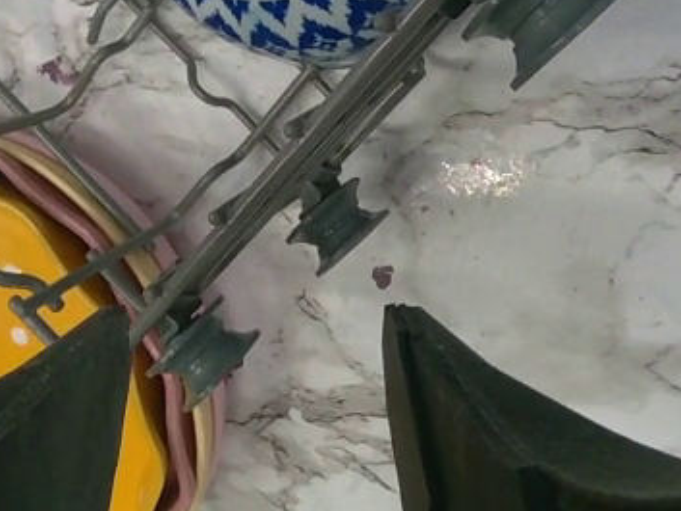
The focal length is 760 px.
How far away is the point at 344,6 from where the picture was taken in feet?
0.60

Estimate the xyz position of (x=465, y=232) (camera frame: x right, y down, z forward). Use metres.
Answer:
(0.041, -0.008, 0.250)

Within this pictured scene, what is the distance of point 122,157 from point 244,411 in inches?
4.57

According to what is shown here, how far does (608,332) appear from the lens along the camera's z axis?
0.805ft

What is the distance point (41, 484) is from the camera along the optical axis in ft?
0.31

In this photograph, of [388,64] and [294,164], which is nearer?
[388,64]

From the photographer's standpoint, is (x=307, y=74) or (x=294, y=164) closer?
(x=294, y=164)

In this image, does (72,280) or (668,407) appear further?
(668,407)

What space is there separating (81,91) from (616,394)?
220mm

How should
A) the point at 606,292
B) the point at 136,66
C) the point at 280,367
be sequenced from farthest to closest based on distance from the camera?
the point at 280,367 → the point at 136,66 → the point at 606,292

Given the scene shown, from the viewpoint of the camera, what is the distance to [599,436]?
0.09 meters

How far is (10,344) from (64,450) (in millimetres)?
198

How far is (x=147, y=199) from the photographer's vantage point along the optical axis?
0.29 meters

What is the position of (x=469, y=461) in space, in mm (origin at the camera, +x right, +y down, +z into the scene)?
(15, 23, 88)

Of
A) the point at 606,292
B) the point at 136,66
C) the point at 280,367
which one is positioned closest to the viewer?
the point at 606,292

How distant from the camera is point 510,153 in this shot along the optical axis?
0.772 feet

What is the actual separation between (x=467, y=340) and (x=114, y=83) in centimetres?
16.0

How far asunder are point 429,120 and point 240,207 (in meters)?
0.09

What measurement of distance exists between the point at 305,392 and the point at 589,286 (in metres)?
0.12

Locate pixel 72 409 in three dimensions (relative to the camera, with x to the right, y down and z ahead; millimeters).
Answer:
(-39, 23, 109)

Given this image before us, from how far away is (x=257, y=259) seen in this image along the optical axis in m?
0.29

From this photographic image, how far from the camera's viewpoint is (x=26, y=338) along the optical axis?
0.914ft

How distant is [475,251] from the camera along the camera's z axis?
252 mm
